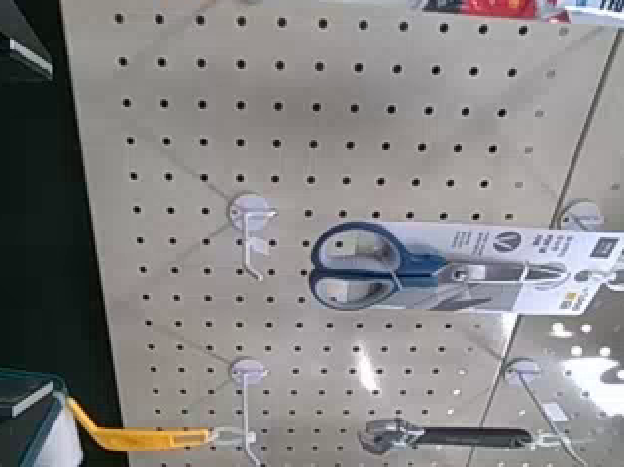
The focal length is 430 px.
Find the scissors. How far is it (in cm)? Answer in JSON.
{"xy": [377, 274], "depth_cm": 28.7}
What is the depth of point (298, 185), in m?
0.354
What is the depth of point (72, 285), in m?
0.409
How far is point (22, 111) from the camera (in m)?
0.339
